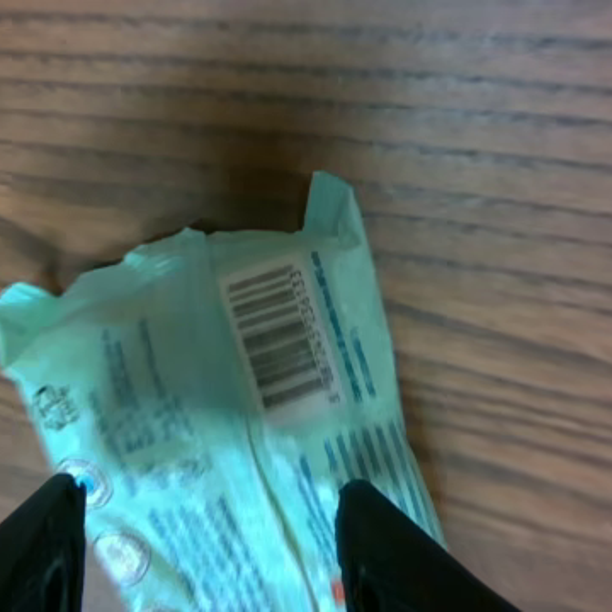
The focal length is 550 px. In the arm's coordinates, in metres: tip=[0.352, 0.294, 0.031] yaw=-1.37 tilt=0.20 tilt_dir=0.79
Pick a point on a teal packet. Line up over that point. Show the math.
Teal packet: at (201, 371)
Going straight down, the gripper lands at: (233, 455)
Gap right in the image ≈ -0.007 m
Gap up in the image ≈ 0.017 m
Image right, in the arm's axes = (cos(yaw), sin(yaw)) = (cos(-1.37), sin(-1.37)) = (0.199, -0.980)
Image up, in the arm's axes = (-sin(yaw), cos(yaw)) = (0.980, 0.199)
Move = gap right · image right + gap up · image up = -0.007 · (0.199, -0.980) + 0.017 · (0.980, 0.199) = (0.015, 0.010) m
New position = tip + move = (0.352, 0.294) + (0.015, 0.010) = (0.367, 0.304) m
Length of the move = √(0.015² + 0.010²) = 0.018 m
Lined up to begin with (within 0.02 m)? 0.018 < 0.02, so yes
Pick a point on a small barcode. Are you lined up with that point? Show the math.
Small barcode: at (269, 296)
Going straight down, the gripper lands at: (233, 455)
Gap right in the image ≈ 0.006 m
Gap up in the image ≈ 0.031 m
Image right, in the arm's axes = (cos(yaw), sin(yaw)) = (cos(-1.37), sin(-1.37)) = (0.199, -0.980)
Image up, in the arm's axes = (-sin(yaw), cos(yaw)) = (0.980, 0.199)
Move = gap right · image right + gap up · image up = 0.006 · (0.199, -0.980) + 0.031 · (0.980, 0.199) = (0.032, 0.000) m
New position = tip + move = (0.352, 0.294) + (0.032, 0.000) = (0.384, 0.294) m
Length of the move = √(0.032² + 0.000²) = 0.032 m
Lined up (within 0.02 m)? 0.032 ≥ 0.02, so no
